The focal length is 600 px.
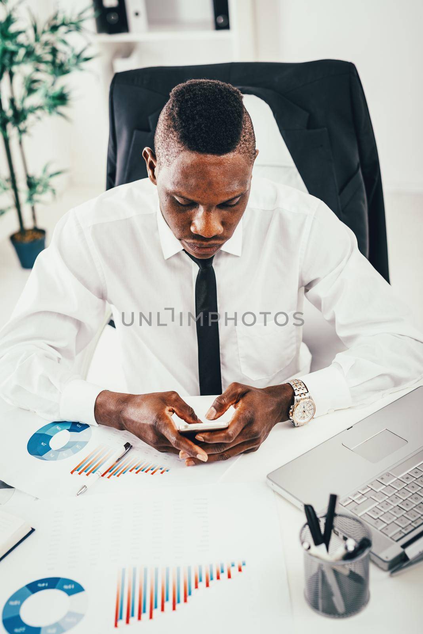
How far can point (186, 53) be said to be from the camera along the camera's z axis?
394 centimetres

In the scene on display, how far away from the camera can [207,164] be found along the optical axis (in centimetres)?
102

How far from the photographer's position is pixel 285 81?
1632 mm

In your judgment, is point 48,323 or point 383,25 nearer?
point 48,323

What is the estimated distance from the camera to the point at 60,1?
3.80 meters

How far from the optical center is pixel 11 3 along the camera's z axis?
352cm

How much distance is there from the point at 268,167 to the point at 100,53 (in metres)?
2.53

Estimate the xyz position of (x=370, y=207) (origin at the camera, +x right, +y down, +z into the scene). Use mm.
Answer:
(466, -319, 1764)

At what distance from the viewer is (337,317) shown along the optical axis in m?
1.28

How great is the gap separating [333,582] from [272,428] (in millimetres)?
383

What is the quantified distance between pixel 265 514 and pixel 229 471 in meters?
0.12

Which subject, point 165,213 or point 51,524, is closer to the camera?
point 51,524

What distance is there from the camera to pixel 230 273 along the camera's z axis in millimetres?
1315

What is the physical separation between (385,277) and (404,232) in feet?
5.67

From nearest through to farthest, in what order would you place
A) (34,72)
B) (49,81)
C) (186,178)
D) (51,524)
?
(51,524)
(186,178)
(34,72)
(49,81)

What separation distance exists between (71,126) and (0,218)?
1.00m

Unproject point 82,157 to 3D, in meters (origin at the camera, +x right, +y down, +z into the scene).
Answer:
(-0.92, -1.13, 4.27)

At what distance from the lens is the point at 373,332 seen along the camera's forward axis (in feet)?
4.02

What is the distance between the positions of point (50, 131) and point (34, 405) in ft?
10.9

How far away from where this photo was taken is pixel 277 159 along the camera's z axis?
1.65m

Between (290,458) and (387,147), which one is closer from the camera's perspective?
(290,458)

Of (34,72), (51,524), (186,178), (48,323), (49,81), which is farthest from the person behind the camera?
(49,81)

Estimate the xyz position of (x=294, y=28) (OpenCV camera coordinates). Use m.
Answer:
(0.50, -1.75, 3.65)
